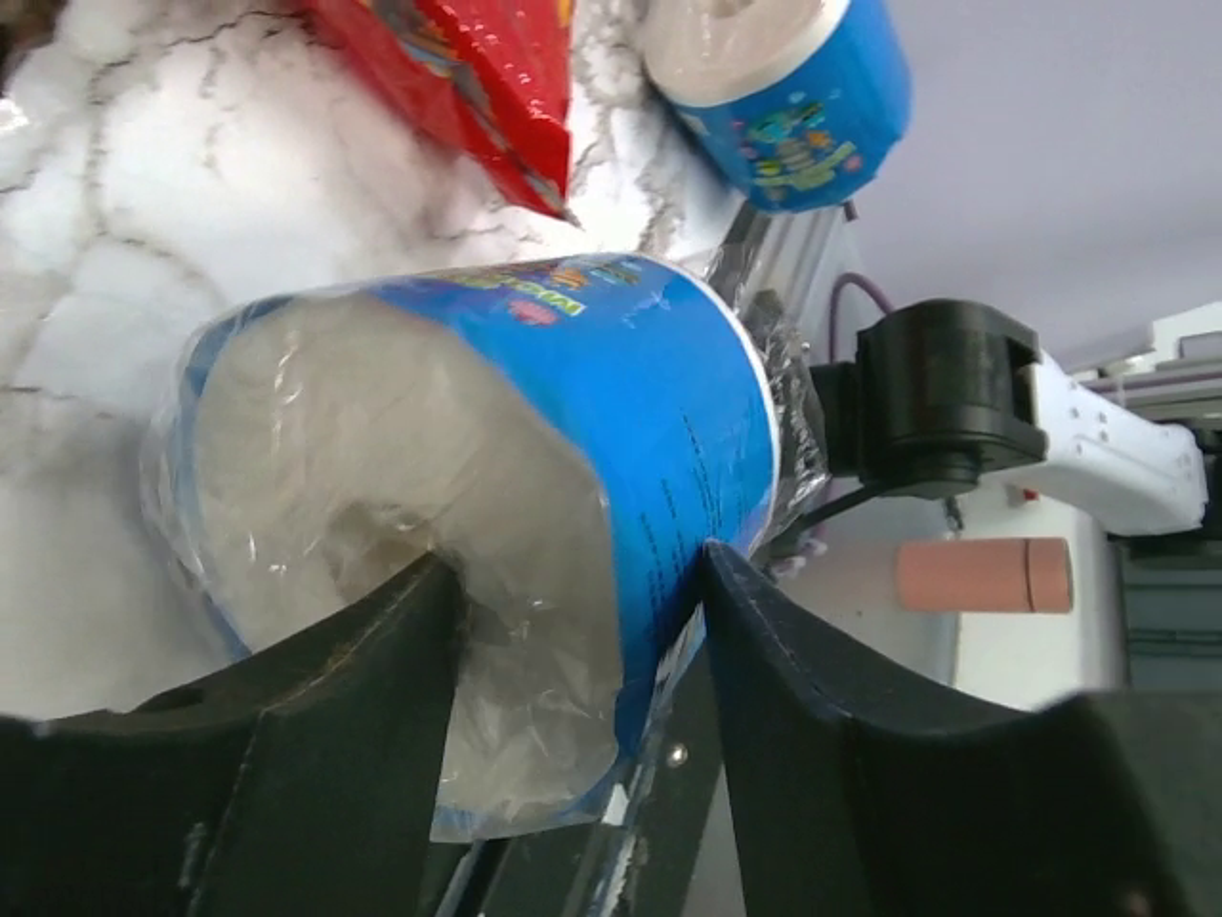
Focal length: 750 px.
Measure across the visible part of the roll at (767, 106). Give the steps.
Actual size: about 12.0 cm
Endpoints: (673, 106), (909, 106)
Apparent size = 909 - 673 = 236 px
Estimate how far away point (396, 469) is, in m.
0.126
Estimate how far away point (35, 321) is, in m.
0.153
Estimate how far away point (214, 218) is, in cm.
18.6
